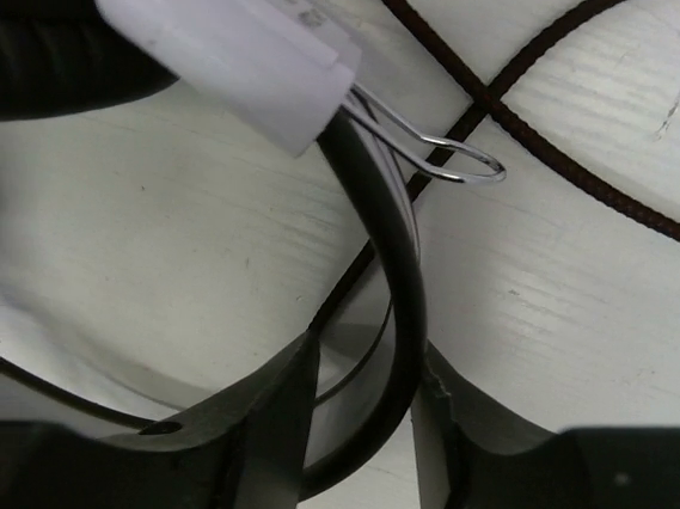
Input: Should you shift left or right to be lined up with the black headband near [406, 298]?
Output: right
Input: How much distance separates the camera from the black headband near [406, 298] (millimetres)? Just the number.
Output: 109
